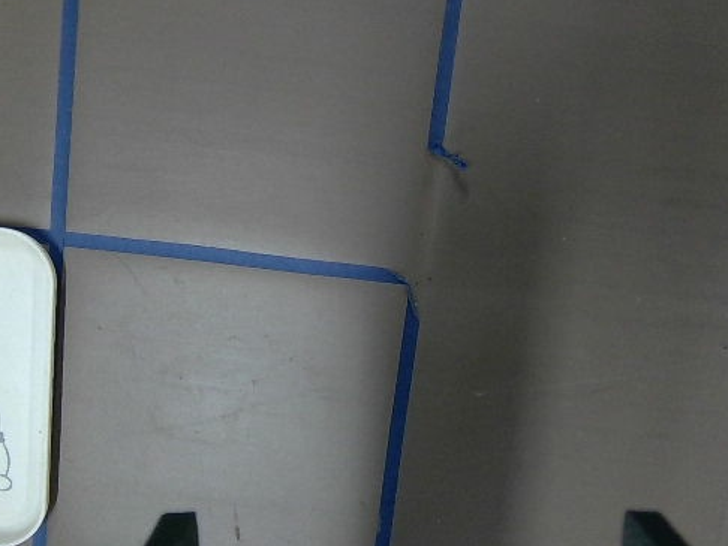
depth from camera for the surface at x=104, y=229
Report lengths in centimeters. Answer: Roughly 45.8 centimeters.
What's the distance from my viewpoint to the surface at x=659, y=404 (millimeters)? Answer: Approximately 474 millimeters.
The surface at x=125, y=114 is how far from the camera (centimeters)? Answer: I'd say 44.8 centimeters.
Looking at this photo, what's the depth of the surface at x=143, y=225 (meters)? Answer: The surface at x=143, y=225 sits about 0.458 meters away.
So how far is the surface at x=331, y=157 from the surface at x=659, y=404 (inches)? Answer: About 10.9 inches, straight-line.
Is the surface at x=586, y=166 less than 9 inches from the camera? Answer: no
